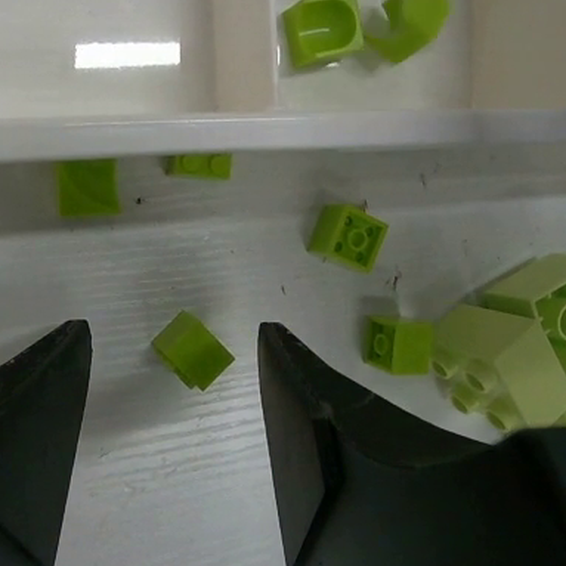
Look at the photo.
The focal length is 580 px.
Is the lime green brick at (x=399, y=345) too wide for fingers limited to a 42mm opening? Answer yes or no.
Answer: No.
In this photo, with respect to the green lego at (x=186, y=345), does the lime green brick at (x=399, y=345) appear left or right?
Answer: Right.
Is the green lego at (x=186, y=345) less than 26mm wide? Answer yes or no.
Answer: Yes.
